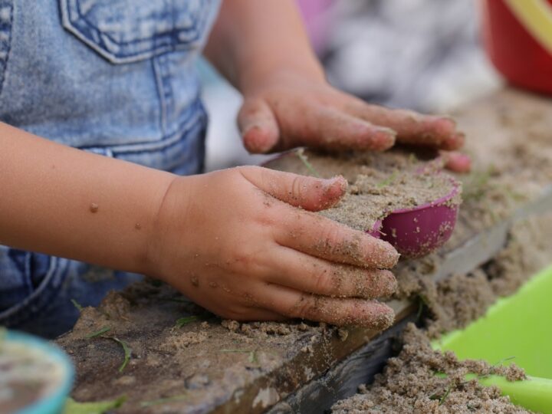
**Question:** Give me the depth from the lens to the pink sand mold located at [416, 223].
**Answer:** Approximately 533 millimetres

